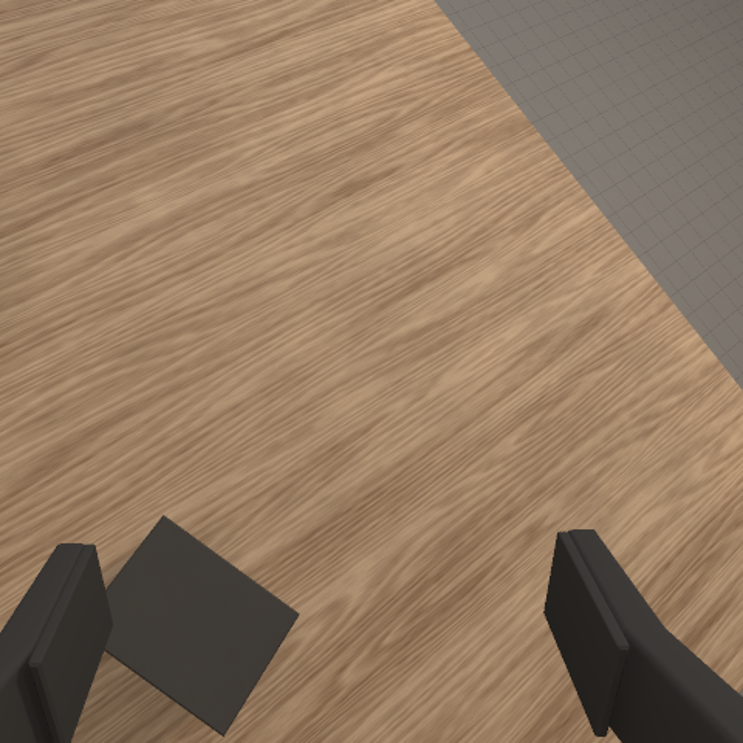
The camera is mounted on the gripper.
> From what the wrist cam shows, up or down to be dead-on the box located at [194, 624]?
Down.
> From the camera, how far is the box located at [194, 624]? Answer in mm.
Approximately 269 millimeters.
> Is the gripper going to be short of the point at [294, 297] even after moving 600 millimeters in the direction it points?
No.
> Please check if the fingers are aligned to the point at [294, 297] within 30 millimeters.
No.
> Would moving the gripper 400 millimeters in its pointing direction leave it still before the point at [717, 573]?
No.
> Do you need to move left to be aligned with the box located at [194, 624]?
Yes.
